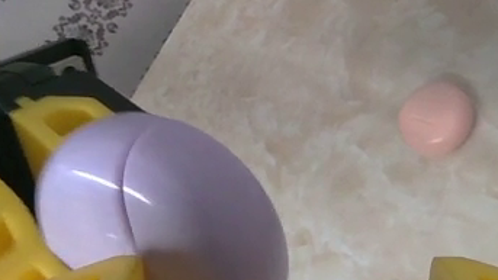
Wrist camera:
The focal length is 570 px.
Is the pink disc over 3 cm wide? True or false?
true
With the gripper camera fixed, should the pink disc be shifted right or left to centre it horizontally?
left
